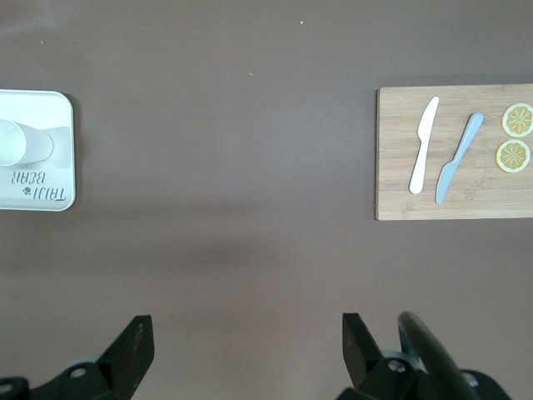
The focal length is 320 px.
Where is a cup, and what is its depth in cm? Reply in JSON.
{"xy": [25, 145], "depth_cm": 51.9}
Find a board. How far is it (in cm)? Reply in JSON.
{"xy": [481, 191], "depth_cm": 58.2}
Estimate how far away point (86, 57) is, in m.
0.581
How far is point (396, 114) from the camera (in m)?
0.570
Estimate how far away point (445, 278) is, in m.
0.614
